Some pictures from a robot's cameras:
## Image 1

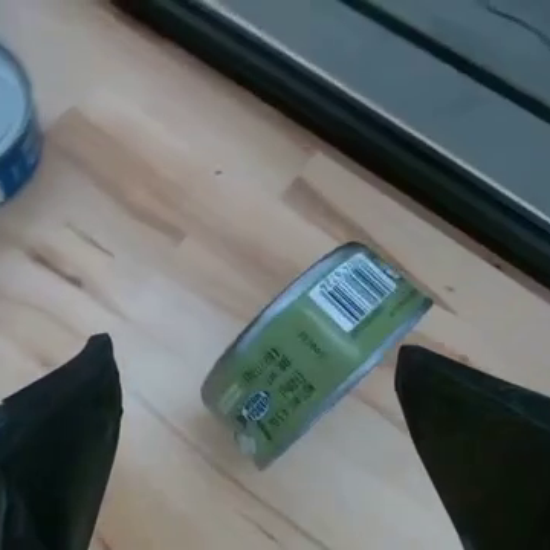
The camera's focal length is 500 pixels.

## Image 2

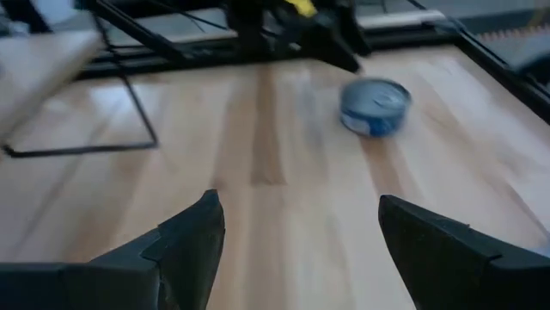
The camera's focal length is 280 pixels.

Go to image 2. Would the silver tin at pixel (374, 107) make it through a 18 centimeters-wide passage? yep
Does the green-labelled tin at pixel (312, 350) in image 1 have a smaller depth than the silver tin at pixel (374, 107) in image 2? yep
